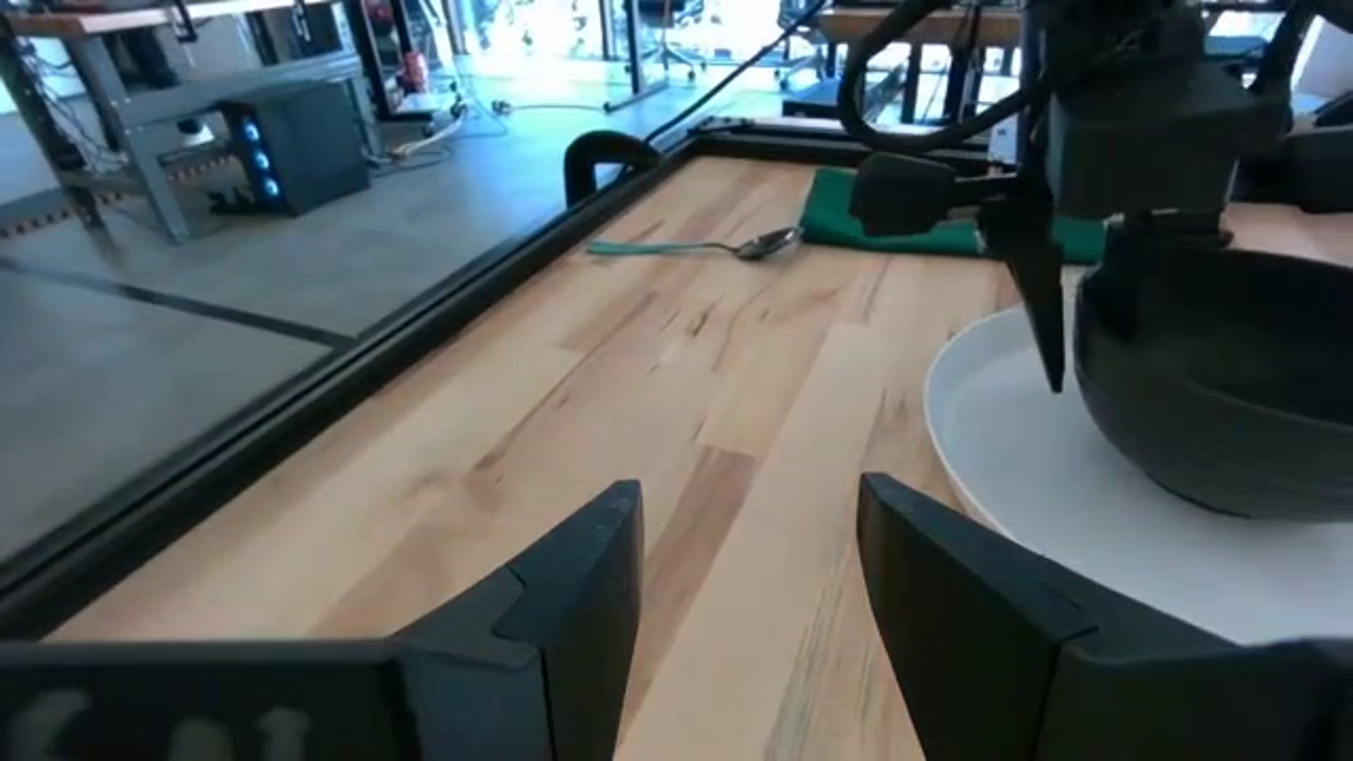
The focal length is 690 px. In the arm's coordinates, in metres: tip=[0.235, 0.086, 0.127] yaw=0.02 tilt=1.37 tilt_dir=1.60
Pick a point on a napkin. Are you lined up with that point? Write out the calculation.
Napkin: pixel (929, 223)
Going straight down, the gripper lands: below the image
Offset right in the image ≈ 0.090 m
Offset up in the image ≈ 0.192 m
Image right, in the arm's axes = (cos(yaw), sin(yaw)) = (cos(0.02), sin(0.02)) = (1.000, 0.020)
Image up, in the arm's axes = (-sin(yaw), cos(yaw)) = (-0.020, 1.000)
Move = offset right × image right + offset up × image up = 0.090 × (1.000, 0.020) + 0.192 × (-0.020, 1.000) = (0.086, 0.194) m
Goal = tip + move = (0.235, 0.086) + (0.086, 0.194) = (0.321, 0.280) m
Length of the move = √(0.086² + 0.194²) = 0.212 m
Lined up (within 0.02 m)? 0.212 ≥ 0.02, so no
